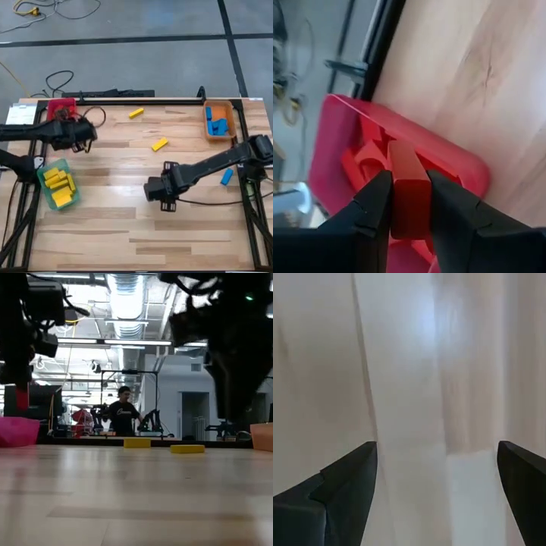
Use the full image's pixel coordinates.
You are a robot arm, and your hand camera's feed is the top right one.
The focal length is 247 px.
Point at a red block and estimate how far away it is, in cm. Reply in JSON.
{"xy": [408, 168], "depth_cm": 10.0}
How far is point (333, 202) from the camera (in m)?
0.293
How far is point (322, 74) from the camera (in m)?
1.933
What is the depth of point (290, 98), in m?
2.339
